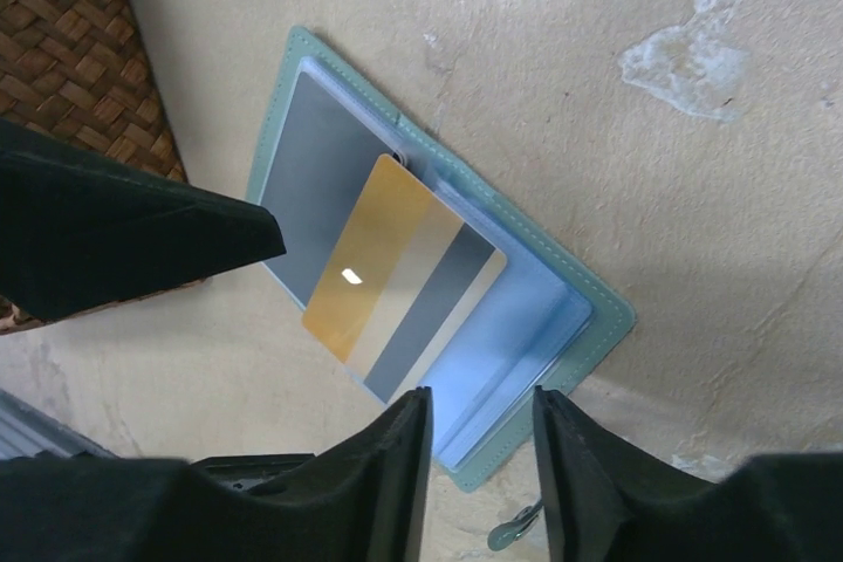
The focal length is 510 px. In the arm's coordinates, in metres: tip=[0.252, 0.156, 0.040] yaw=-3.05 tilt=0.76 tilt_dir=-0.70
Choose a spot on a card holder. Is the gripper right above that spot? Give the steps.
Card holder: pixel (548, 321)
Spot straight below the gripper: (529, 379)
Offset right in the image ~ 0.007 m
Offset up in the image ~ 0.021 m
Image right, in the arm's axes = (cos(yaw), sin(yaw)) = (cos(-3.05), sin(-3.05)) = (-0.996, -0.091)
Image up, in the arm's axes = (-sin(yaw), cos(yaw)) = (0.091, -0.996)
Move = offset right * image right + offset up * image up = 0.007 * (-0.996, -0.091) + 0.021 * (0.091, -0.996) = (-0.005, -0.022) m
Target = tip + move = (0.252, 0.156) + (-0.005, -0.022) = (0.247, 0.134) m
Distance to move = sqrt((-0.005)**2 + (-0.022)**2) = 0.023 m
Lined up (within 0.02 m)? 0.023 >= 0.02, so no
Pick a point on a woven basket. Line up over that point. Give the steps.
Woven basket: pixel (69, 81)
Spot straight below the gripper: (529, 379)
Offset right in the image ~ -0.203 m
Offset up in the image ~ 0.106 m
Image right, in the arm's axes = (cos(yaw), sin(yaw)) = (cos(-3.05), sin(-3.05)) = (-0.996, -0.091)
Image up, in the arm's axes = (-sin(yaw), cos(yaw)) = (0.091, -0.996)
Move = offset right * image right + offset up * image up = -0.203 * (-0.996, -0.091) + 0.106 * (0.091, -0.996) = (0.212, -0.087) m
Target = tip + move = (0.252, 0.156) + (0.212, -0.087) = (0.464, 0.069) m
Distance to move = sqrt(0.212**2 + (-0.087)**2) = 0.229 m
Lined up before the move (within 0.02 m)? 0.229 >= 0.02, so no
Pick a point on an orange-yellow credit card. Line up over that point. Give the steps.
Orange-yellow credit card: pixel (413, 268)
Spot straight below the gripper: (529, 379)
Offset right in the image ~ -0.043 m
Offset up in the image ~ 0.034 m
Image right, in the arm's axes = (cos(yaw), sin(yaw)) = (cos(-3.05), sin(-3.05)) = (-0.996, -0.091)
Image up, in the arm's axes = (-sin(yaw), cos(yaw)) = (0.091, -0.996)
Move = offset right * image right + offset up * image up = -0.043 * (-0.996, -0.091) + 0.034 * (0.091, -0.996) = (0.046, -0.030) m
Target = tip + move = (0.252, 0.156) + (0.046, -0.030) = (0.298, 0.126) m
Distance to move = sqrt(0.046**2 + (-0.030)**2) = 0.055 m
Lined up before the move (within 0.02 m)? 0.055 >= 0.02, so no
